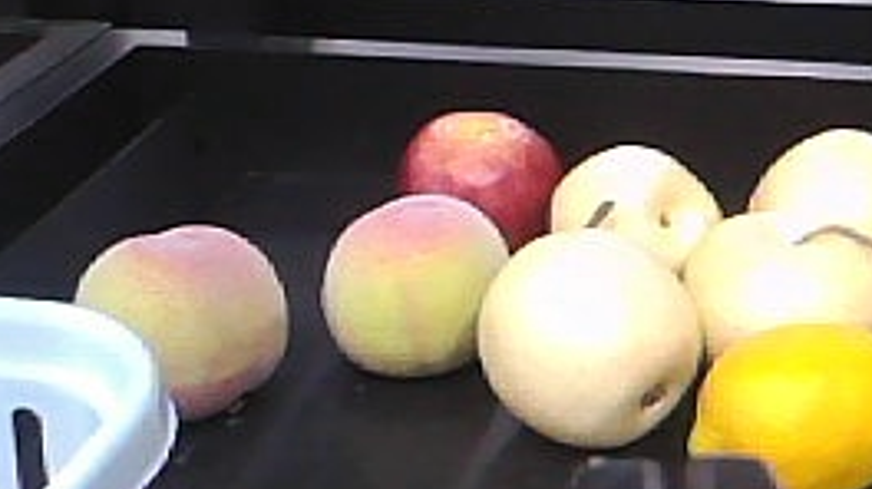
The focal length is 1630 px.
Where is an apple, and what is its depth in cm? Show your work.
Location: (586, 322)
Edge pixels: (506, 269), (669, 408)
Apparent span = √((669 - 506)² + (408 - 269)²) = 214 px
Actual span ≈ 8.2 cm
Distance from the camera = focal length · actual span / apparent span = 1630 · 8.2 / 214 = 62.5 cm
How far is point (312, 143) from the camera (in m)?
0.87
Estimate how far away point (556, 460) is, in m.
0.63
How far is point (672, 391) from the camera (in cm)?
62.8
